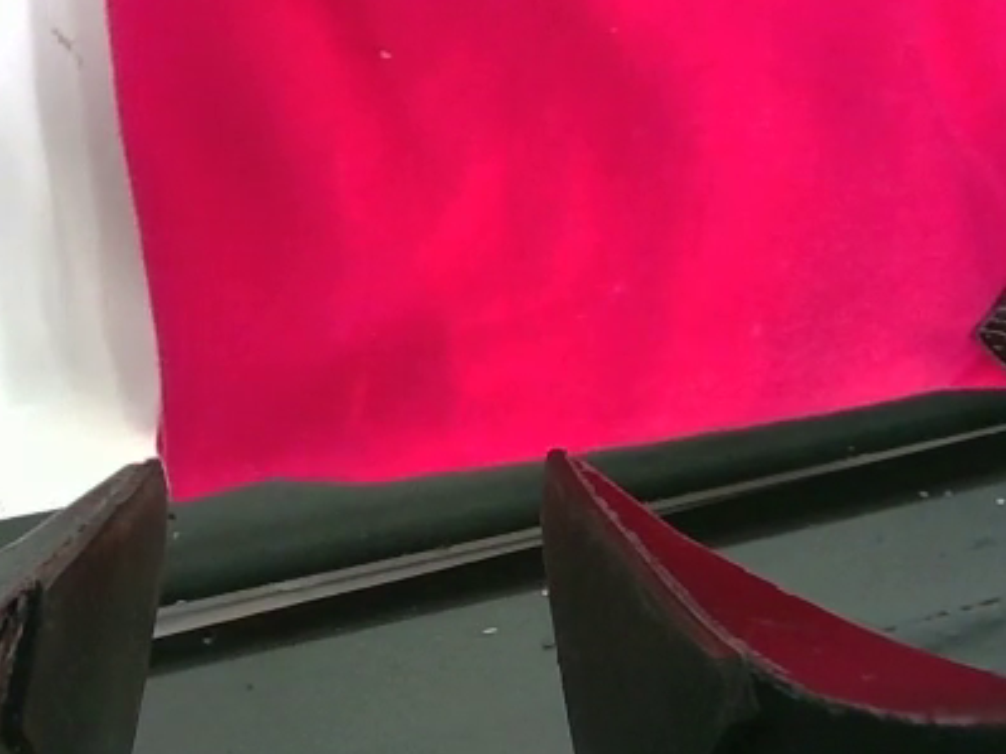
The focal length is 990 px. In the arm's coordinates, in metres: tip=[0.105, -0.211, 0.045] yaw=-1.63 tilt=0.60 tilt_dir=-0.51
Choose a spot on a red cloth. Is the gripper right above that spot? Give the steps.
Red cloth: pixel (588, 102)
Spot straight below the gripper: (296, 404)
Gap right in the image ~ 0.053 m
Gap up in the image ~ 0.052 m
Image right, in the arm's axes = (cos(yaw), sin(yaw)) = (cos(-1.63), sin(-1.63)) = (-0.059, -0.998)
Image up, in the arm's axes = (-sin(yaw), cos(yaw)) = (0.998, -0.059)
Move = gap right * image right + gap up * image up = 0.053 * (-0.059, -0.998) + 0.052 * (0.998, -0.059) = (0.049, -0.056) m
New position = tip + move = (0.105, -0.211) + (0.049, -0.056) = (0.154, -0.267) m
Distance to move = sqrt(0.049**2 + (-0.056)**2) = 0.074 m
Lined up (within 0.02 m)? 0.074 >= 0.02, so no
